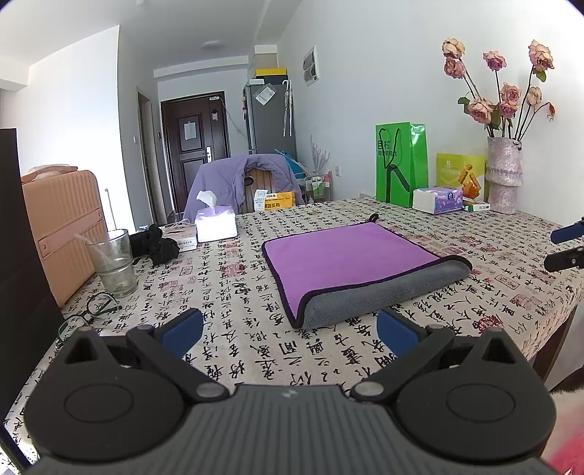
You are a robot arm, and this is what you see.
Operator: Can you tell me whether the spot at x=495, y=211 or the spot at x=296, y=82 is closer to the camera?
1) the spot at x=495, y=211 2) the spot at x=296, y=82
Robot: 1) the spot at x=495, y=211
Operator: camera to the spot at x=199, y=17 distance pls
1) 7.5 feet 2) 14.7 feet 3) 10.5 feet 4) 20.6 feet
Robot: 1) 7.5 feet
Operator: Pick the farther one: the spot at x=167, y=104 or the spot at x=280, y=114.
1) the spot at x=167, y=104 2) the spot at x=280, y=114
Robot: 1) the spot at x=167, y=104
Operator: Looking at this photo, what's the depth of the spot at x=361, y=213?
1) 2.6 feet 2) 5.6 feet
Robot: 1) 2.6 feet
Operator: Looking at this photo, what's the depth of the spot at x=257, y=259?
1) 1.2 feet 2) 3.8 feet 3) 1.7 feet 4) 2.6 feet
Robot: 3) 1.7 feet
Operator: Using depth, how far is the spot at x=199, y=17 from the spot at x=296, y=82?
1) 9.3 feet 2) 4.9 feet 3) 2.6 feet
Robot: 2) 4.9 feet
